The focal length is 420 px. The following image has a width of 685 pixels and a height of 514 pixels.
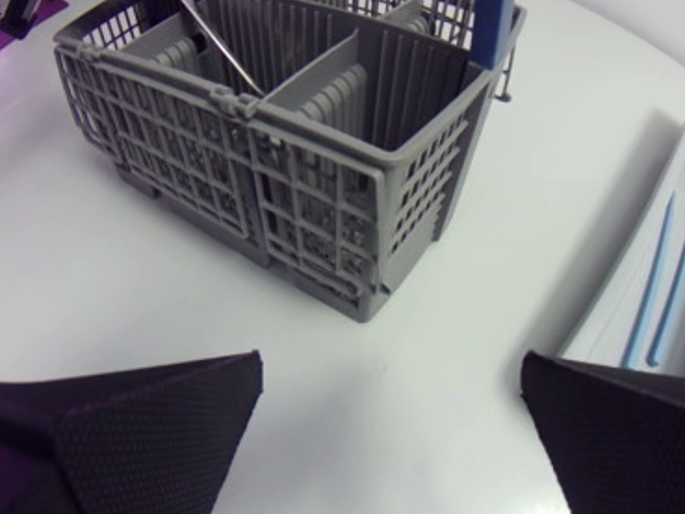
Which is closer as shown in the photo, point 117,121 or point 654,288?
point 117,121

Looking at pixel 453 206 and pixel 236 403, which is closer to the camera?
pixel 236 403

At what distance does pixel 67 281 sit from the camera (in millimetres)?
227

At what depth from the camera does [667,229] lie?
24.3 centimetres

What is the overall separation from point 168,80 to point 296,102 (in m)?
0.052

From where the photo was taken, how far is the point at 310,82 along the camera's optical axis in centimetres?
15.9

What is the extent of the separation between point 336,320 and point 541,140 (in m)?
0.214

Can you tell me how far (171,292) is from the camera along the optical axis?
22.4 centimetres

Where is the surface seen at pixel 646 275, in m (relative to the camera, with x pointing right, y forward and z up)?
(0.197, 0.224, -0.013)

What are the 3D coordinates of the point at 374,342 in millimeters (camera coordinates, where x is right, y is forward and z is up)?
(15, 208, -43)

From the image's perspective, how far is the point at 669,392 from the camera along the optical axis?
1.89 inches

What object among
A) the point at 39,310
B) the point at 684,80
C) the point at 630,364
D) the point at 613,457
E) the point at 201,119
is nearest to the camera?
the point at 613,457

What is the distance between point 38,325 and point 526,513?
28.9cm

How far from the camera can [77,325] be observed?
21.1cm

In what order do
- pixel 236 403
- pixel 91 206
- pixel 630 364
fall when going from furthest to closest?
pixel 91 206
pixel 630 364
pixel 236 403

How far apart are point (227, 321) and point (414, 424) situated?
0.107 m

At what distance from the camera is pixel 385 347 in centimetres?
20.6

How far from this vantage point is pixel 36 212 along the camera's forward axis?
25.8cm

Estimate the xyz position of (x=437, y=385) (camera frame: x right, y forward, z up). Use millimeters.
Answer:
(45, 195, -63)

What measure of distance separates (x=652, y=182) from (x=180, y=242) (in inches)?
13.96

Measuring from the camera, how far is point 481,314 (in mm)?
215

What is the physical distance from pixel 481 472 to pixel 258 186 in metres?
0.159
